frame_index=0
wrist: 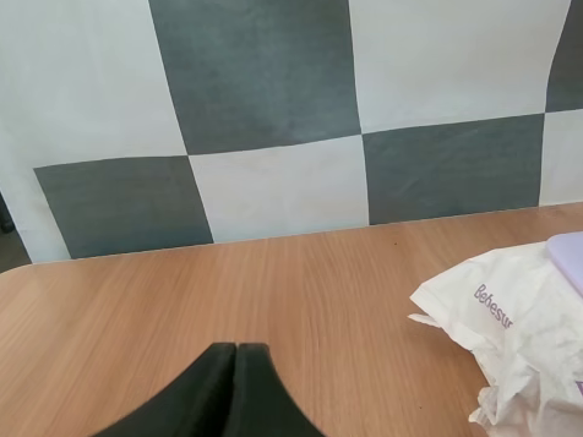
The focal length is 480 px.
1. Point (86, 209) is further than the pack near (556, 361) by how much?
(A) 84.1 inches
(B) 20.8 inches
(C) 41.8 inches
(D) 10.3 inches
D
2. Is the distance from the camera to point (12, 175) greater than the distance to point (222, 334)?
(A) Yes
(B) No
A
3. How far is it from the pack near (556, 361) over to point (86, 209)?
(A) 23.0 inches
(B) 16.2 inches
B
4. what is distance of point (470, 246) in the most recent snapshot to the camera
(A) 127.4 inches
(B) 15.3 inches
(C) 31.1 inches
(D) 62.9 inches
B
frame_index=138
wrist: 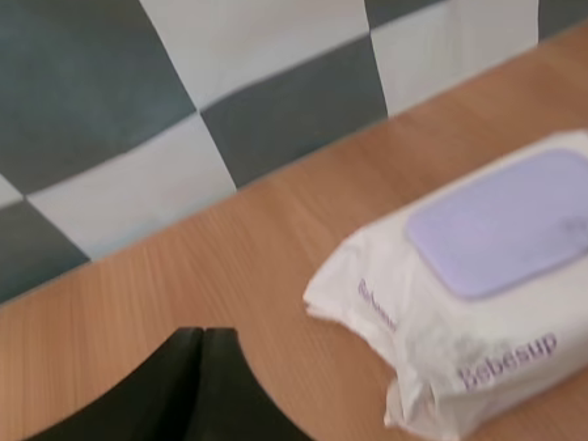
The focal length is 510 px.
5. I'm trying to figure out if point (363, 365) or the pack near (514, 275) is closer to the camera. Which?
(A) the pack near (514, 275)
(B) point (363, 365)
A
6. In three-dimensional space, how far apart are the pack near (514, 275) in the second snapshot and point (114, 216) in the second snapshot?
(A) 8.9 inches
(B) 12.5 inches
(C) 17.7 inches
B
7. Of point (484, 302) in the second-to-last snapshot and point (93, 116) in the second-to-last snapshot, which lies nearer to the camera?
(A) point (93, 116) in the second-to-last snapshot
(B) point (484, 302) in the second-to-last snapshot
B
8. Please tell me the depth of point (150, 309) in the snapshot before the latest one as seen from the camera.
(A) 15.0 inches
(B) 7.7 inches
A
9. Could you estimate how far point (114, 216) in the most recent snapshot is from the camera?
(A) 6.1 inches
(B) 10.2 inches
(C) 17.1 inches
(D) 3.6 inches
C
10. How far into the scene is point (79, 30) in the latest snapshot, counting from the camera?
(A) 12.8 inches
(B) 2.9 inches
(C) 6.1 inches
A
